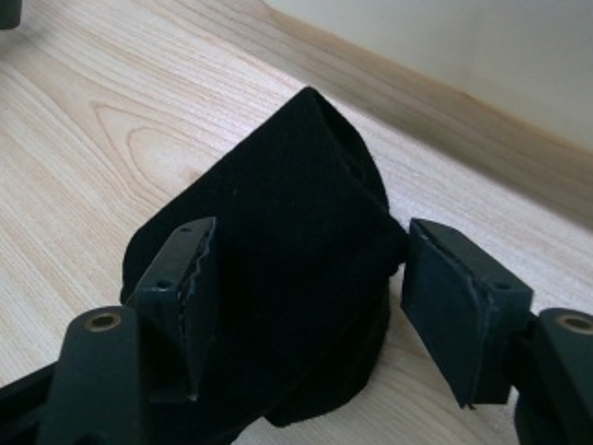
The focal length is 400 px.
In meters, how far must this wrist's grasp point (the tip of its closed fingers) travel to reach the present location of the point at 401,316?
0.04

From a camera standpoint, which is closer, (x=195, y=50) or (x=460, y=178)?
(x=460, y=178)

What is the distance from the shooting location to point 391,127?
15.3cm

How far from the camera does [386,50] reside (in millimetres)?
150

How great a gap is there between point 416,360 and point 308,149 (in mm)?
79

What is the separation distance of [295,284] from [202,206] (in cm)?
3.7

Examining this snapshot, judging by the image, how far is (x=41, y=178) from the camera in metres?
0.19

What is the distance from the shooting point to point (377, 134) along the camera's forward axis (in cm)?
15.4

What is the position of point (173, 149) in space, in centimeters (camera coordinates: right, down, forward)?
(-5.4, -3.2, 17.5)

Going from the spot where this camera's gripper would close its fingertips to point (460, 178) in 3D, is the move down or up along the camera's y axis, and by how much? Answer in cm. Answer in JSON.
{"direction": "up", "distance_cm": 2.1}

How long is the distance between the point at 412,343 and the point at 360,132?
0.08 m

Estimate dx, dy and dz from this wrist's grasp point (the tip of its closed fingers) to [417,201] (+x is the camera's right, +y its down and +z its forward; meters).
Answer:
(0.039, -0.014, 0.031)

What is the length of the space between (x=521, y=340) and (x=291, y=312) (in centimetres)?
4.7

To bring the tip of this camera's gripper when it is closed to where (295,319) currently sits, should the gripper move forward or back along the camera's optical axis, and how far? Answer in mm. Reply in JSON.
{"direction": "back", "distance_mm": 17}

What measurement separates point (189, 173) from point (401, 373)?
4.42 inches

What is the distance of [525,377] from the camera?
0.07 m

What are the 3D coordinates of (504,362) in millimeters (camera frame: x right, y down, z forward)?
(35, 24, 69)

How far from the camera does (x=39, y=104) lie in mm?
204

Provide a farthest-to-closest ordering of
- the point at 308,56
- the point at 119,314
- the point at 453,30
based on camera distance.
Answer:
1. the point at 308,56
2. the point at 453,30
3. the point at 119,314

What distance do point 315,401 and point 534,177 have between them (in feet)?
0.33

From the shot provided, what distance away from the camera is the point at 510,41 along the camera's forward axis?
0.351 feet

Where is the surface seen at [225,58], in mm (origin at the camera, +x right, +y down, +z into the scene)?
(-33, -75, 181)

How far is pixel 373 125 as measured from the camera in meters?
0.15

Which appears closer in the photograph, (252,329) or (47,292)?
(252,329)

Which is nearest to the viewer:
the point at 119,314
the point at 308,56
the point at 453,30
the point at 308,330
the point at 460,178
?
the point at 119,314

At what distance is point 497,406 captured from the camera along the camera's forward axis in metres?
0.12
